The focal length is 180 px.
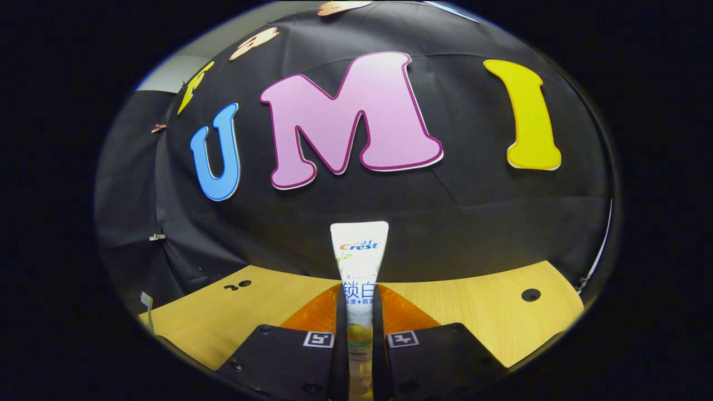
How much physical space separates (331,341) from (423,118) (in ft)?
1.133

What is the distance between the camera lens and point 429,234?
1.126ft

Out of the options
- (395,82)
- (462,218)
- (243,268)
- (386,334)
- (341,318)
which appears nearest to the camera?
(386,334)

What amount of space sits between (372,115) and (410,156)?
0.109 meters

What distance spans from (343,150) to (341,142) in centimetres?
1.6

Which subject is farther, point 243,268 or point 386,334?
point 243,268

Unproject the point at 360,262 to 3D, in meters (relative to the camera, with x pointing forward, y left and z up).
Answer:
(0.136, -0.002, -0.050)

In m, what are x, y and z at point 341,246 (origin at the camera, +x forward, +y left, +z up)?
(0.145, 0.013, -0.038)

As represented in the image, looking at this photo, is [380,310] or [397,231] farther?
[397,231]

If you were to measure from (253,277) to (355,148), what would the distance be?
0.610 m

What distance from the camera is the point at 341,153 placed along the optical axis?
32.0 cm

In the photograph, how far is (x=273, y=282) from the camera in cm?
50.0

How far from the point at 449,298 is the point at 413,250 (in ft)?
0.515

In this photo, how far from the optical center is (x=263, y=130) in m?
0.339

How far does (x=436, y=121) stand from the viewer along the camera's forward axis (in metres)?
0.263

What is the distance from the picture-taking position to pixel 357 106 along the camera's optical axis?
284 millimetres

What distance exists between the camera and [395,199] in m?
0.333

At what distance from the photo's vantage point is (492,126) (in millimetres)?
234

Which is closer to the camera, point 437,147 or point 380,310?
point 380,310

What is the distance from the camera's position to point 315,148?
32.6 cm

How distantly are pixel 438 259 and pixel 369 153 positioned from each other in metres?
0.296

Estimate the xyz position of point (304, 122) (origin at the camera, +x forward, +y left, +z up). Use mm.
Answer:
(312, 105, 189)

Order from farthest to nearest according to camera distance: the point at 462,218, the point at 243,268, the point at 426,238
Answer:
the point at 243,268 → the point at 426,238 → the point at 462,218
